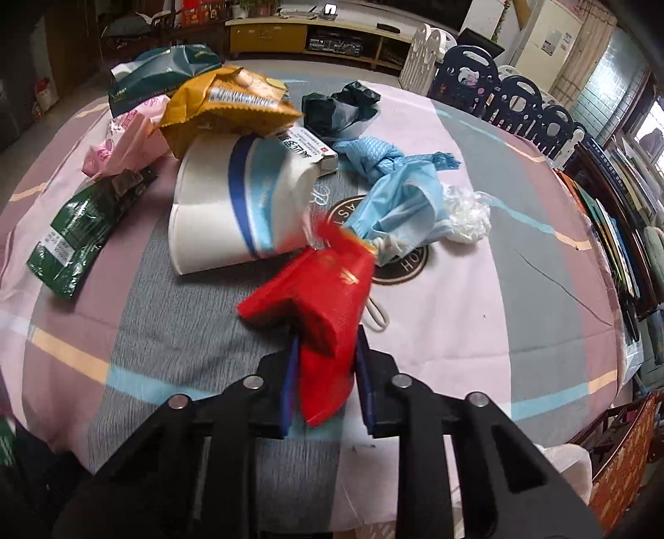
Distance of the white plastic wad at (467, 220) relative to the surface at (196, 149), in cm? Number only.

19.9

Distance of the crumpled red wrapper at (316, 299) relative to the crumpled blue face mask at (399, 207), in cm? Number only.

9.6

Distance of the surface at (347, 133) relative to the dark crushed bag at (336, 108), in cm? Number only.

3.2

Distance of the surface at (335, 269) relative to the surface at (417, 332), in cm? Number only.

8.0

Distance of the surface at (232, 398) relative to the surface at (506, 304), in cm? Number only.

21.2

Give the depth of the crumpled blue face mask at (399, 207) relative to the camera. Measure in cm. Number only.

16.5

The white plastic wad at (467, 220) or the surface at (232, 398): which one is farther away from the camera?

white plastic wad at (467, 220)

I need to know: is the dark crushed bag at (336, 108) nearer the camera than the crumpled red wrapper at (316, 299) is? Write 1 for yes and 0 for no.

0

